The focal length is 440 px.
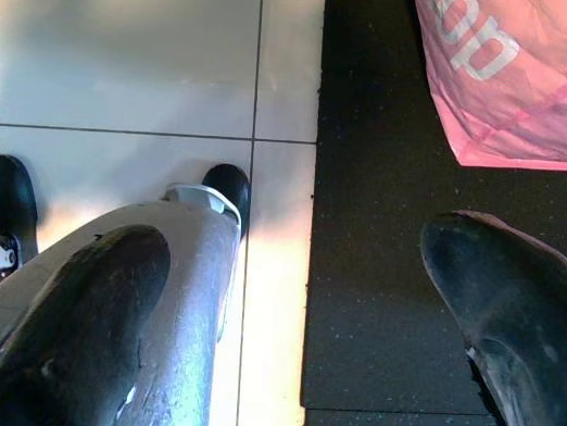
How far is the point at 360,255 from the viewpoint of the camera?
60.8cm

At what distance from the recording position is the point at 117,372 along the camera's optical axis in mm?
77

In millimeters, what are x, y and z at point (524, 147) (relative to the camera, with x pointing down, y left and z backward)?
(-70, -254, -470)

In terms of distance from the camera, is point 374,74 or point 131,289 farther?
point 374,74

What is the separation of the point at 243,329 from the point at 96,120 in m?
0.351

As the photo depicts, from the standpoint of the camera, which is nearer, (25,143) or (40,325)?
(40,325)

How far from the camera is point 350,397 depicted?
24.90 inches

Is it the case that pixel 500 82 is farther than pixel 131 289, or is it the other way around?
pixel 500 82

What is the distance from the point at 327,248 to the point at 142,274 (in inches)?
20.85

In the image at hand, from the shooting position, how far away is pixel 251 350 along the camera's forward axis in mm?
624

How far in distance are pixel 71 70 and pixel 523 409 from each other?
61.6 cm

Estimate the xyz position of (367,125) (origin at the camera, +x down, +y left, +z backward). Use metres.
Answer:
(-0.118, -0.113, -0.587)

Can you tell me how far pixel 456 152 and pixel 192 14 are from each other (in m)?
0.388

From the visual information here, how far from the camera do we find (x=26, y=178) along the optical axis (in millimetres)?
581

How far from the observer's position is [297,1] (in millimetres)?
562

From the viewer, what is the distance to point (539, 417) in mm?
70

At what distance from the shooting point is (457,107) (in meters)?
0.499

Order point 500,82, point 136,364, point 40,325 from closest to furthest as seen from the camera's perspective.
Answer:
point 40,325
point 136,364
point 500,82

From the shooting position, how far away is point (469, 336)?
89 mm

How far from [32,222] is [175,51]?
304 millimetres

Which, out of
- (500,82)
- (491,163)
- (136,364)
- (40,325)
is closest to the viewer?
(40,325)

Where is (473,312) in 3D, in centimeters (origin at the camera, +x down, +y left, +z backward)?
(1.9, -3.7, -8.7)

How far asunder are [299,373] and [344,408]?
3.25 inches
